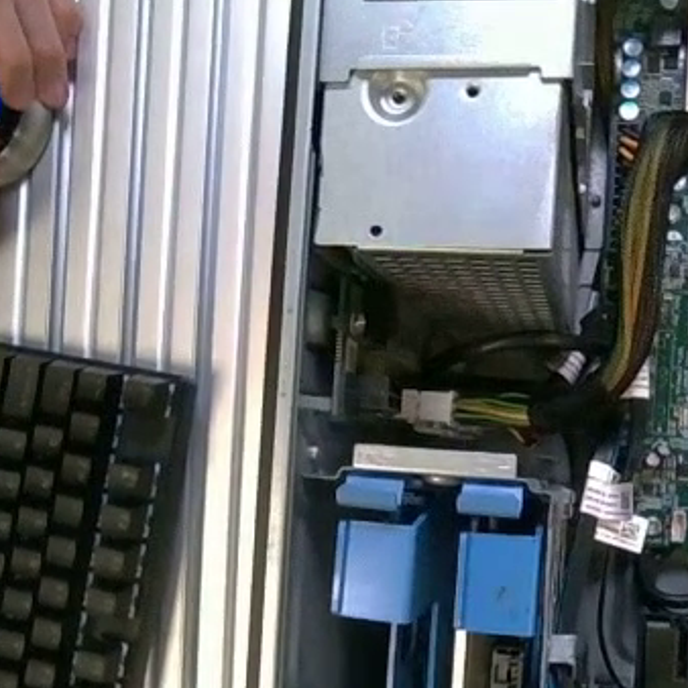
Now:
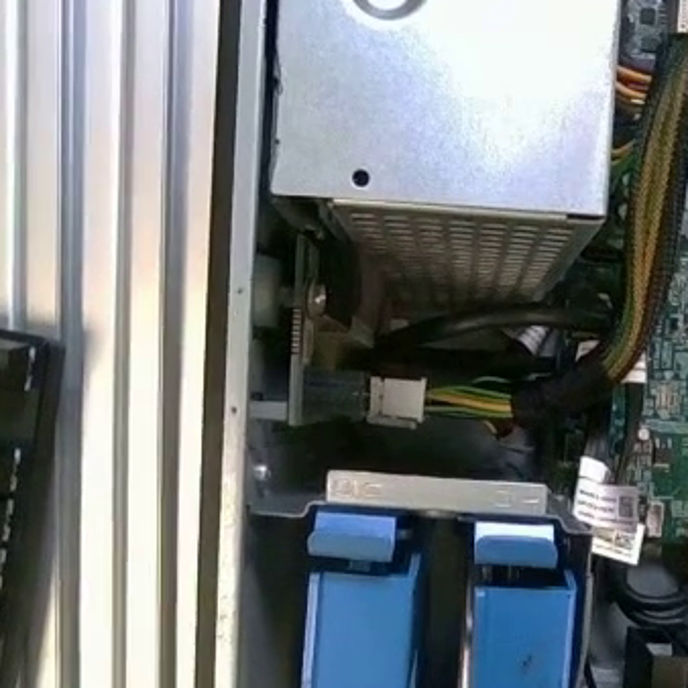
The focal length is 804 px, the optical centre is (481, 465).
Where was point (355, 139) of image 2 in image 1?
[373, 204]
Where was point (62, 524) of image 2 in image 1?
[190, 528]
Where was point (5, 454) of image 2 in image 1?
[148, 466]
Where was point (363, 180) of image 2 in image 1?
[377, 232]
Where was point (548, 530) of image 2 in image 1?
[518, 490]
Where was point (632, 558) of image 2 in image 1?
[637, 548]
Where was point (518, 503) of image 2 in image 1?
[495, 469]
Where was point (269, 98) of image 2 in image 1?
[314, 180]
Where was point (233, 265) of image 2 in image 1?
[285, 294]
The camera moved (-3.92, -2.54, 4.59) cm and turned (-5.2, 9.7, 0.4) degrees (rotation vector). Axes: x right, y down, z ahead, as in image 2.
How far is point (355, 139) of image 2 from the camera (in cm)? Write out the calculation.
Same point in image 1: (373, 204)
Lens distortion: small
Without the rotation = (373, 204) rotated by (5.2, -9.7, -0.4) degrees = (221, 110)
Parallax in x = 221 − 355 = -134 px
Pixels from centre = 221 − 481 = -260 px
Depth = (focal length × move right − pixels from centre × move ahead) ÷ parallax = (804 × (-3.92) − (-260) × 4.59) ÷ (-134) = (-3151.68 − (-1193.4)) ÷ (-134) = -1958.28 ÷ (-134) = 14.6 cm
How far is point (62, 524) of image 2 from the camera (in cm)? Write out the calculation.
Same point in image 1: (190, 528)
Lens distortion: small
Without the rotation = (190, 528) rotated by (5.2, -9.7, -0.4) degrees = (26, 460)
Parallax in y = 460 − 524 = -64 px
Pixels from centre = 460 − 465 = -5 px
Depth = (focal length × move down − pixels from centre × move ahead) ÷ parallax = (804 × (-2.54) − (-5) × 4.59) ÷ (-64) = (-2042.16 − (-22.95)) ÷ (-64) = -2019.21 ÷ (-64) = 31.6 cm
